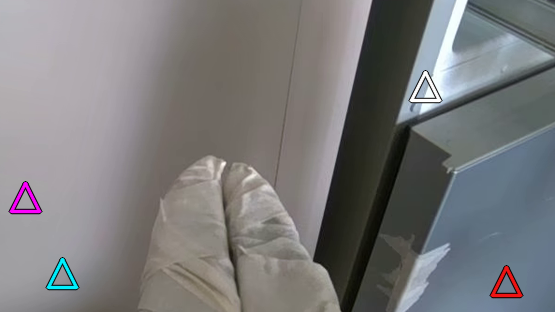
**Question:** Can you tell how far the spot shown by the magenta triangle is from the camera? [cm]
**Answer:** about 31.9 centimetres

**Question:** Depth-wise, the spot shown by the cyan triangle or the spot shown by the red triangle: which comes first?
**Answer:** the spot shown by the cyan triangle

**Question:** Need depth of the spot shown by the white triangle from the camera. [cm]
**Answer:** about 52.6 centimetres

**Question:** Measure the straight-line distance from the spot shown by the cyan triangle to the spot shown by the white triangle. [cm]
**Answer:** about 32.4 centimetres

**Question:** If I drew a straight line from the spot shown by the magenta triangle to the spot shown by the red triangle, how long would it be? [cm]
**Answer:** about 60.8 centimetres

